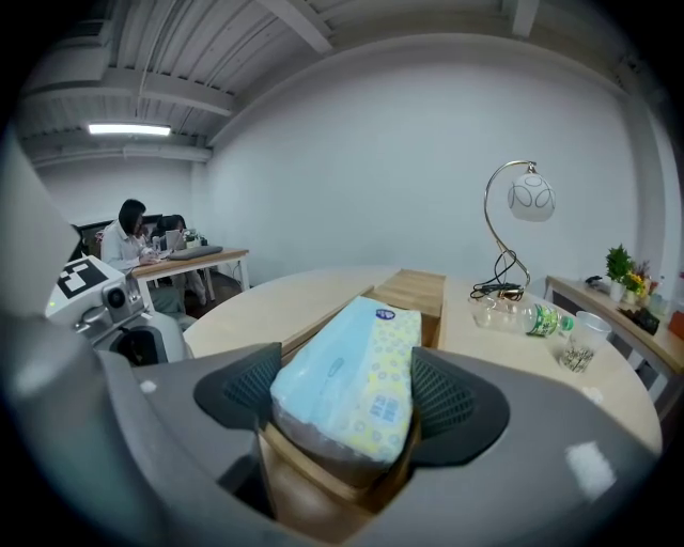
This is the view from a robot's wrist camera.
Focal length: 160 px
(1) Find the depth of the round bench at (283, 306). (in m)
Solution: 0.358
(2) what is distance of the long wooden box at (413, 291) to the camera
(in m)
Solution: 0.260
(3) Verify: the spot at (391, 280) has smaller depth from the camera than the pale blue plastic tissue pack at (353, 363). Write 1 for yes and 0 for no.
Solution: 0
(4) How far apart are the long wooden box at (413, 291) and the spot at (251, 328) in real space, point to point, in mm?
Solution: 301
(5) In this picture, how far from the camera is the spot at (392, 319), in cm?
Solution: 10.9
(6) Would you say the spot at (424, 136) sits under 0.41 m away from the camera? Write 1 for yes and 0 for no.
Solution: 0
